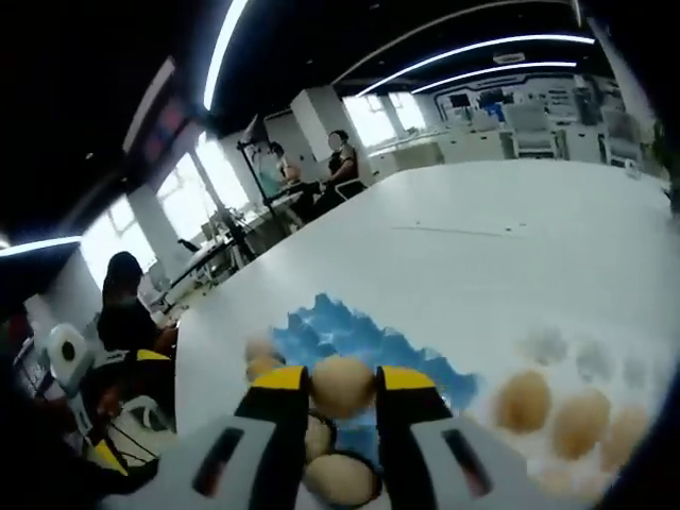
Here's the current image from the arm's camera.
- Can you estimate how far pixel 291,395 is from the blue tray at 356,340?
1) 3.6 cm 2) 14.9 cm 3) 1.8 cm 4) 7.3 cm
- 2
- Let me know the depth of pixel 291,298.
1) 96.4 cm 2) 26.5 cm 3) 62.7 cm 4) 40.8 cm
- 4
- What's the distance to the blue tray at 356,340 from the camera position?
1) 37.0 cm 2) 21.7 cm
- 2
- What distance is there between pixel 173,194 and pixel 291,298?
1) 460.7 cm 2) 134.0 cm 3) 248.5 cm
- 1
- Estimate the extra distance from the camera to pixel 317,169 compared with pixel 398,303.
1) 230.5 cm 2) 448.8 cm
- 2
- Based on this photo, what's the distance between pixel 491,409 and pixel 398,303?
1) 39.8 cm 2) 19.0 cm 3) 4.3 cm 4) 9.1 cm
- 2
